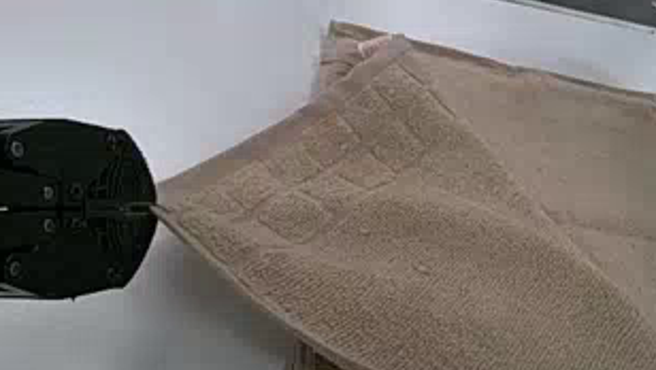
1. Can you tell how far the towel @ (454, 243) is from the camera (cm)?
26.5 cm
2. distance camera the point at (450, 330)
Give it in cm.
22.7 cm
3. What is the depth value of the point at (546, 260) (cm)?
26.9 cm
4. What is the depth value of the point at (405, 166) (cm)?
30.6 cm
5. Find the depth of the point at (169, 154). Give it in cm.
27.1 cm
